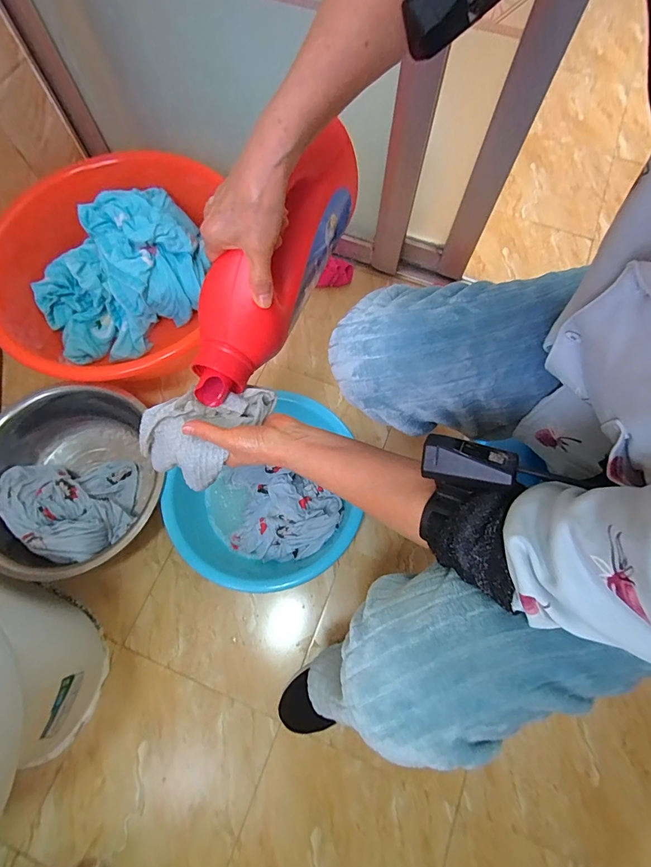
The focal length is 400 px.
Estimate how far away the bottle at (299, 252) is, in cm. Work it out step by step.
Opposite edges: (344, 125), (199, 401)
True size ~ 33.1 cm
Size in the image = sqrt((344 - 199)**2 + (401 - 125)**2) = 312 px
Depth = focal length * true size / size in the image = 400 * 33.1 / 312 = 42.4 cm
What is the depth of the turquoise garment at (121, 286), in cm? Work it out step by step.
Opposite edges: (31, 283), (203, 283)
True size ~ 35.8 cm
Size in the image = 203 - 31 = 172 px
Depth = focal length * true size / size in the image = 400 * 35.8 / 172 = 83.3 cm
